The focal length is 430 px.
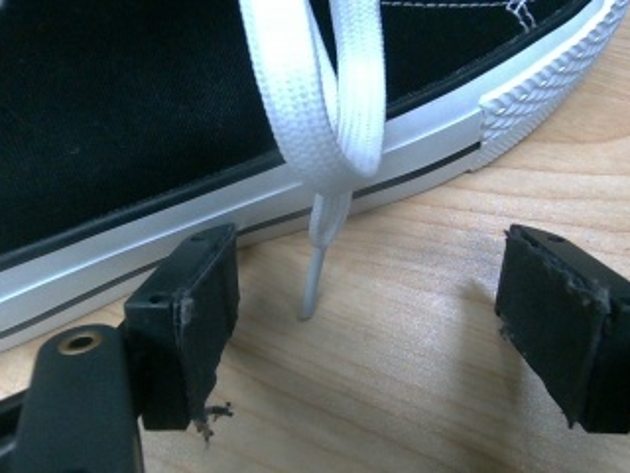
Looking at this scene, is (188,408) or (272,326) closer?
(188,408)

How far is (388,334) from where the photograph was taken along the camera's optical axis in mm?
105

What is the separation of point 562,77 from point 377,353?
8.6cm

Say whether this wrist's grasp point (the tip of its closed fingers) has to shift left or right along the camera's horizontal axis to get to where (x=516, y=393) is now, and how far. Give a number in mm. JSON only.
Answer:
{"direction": "right", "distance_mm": 35}

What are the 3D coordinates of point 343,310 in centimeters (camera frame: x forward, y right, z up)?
(10.8, 0.7, -1.9)

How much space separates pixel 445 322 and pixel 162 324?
71 millimetres

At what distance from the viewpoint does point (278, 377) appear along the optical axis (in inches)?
3.99

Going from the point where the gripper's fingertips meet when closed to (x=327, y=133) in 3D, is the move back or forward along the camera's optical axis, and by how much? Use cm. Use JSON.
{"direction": "back", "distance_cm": 4.5}

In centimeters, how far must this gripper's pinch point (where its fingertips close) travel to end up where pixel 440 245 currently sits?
2.3

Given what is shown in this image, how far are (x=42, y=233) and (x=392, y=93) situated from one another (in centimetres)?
8.2

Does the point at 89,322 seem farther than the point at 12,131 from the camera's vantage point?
Yes

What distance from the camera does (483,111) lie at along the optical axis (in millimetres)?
104

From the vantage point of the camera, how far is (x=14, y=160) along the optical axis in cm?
8.1

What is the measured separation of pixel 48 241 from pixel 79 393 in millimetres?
52

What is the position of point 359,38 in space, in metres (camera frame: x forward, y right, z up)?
(0.080, 0.008, 0.037)

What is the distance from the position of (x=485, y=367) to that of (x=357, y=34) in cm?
7.9

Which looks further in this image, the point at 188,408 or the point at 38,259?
the point at 38,259

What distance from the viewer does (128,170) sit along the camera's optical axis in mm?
88

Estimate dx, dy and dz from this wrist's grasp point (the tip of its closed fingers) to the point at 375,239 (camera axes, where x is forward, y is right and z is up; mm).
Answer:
(6, 5, 6)

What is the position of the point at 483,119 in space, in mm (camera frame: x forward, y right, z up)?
(106, 42, 29)

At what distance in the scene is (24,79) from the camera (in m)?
0.074

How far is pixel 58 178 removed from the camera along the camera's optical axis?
3.33 inches

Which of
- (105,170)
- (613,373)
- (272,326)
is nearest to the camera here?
(613,373)

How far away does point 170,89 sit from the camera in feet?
0.272

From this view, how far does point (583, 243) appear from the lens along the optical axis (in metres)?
0.115

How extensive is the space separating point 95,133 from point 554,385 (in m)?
0.095

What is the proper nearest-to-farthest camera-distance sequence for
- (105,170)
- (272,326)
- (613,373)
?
(613,373) < (105,170) < (272,326)
